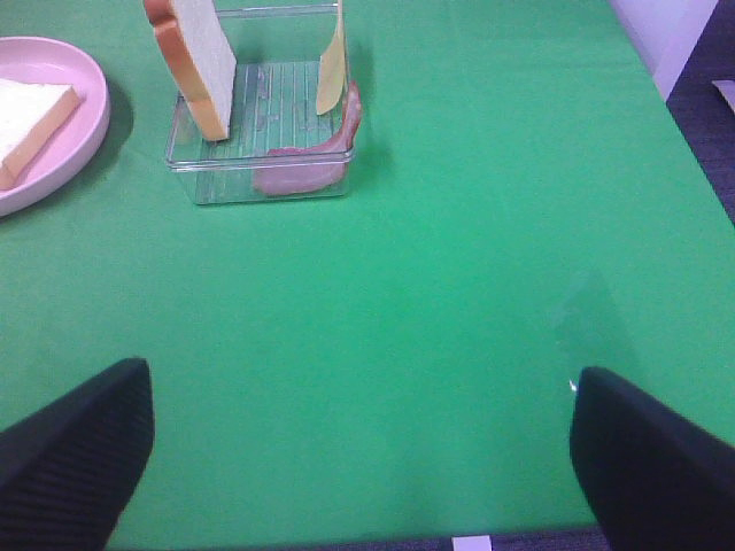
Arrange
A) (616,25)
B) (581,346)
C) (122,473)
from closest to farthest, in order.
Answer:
1. (122,473)
2. (581,346)
3. (616,25)

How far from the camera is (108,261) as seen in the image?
0.41 meters

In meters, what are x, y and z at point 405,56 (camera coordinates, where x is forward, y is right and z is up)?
(0.541, 0.036, 0.187)

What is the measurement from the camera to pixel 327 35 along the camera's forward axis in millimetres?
526

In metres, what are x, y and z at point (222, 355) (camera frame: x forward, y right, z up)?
(0.367, -0.093, -0.064)

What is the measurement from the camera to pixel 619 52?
534 mm

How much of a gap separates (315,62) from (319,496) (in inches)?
15.17

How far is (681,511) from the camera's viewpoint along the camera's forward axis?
8.6cm

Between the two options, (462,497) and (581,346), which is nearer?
(462,497)

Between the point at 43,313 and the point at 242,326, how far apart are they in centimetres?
13.6

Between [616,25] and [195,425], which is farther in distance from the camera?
[616,25]

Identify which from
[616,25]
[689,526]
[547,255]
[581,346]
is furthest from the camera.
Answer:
[616,25]

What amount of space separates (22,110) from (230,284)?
9.34 inches

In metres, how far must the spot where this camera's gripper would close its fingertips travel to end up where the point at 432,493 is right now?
0.22

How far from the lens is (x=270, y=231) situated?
0.42 metres

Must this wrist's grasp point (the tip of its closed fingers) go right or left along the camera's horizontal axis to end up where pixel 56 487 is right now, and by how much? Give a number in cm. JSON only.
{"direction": "left", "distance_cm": 4.5}

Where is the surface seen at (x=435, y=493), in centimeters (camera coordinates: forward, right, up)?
(31.5, 3.7, -12.9)

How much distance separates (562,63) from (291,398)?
1.272 feet

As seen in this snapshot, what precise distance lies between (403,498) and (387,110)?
0.32 m

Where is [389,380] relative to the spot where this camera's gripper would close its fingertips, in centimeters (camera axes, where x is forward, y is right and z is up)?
(23.3, 1.3, -4.6)

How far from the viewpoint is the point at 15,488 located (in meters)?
0.07

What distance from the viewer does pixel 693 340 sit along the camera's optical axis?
0.36m

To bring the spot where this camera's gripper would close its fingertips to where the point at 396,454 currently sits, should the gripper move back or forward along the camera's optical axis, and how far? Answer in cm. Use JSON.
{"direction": "forward", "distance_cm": 20.7}

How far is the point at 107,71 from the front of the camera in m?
0.54

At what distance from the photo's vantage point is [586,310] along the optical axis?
1.237 feet

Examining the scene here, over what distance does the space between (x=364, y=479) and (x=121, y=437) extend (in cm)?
23.9

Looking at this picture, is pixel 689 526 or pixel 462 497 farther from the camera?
pixel 462 497
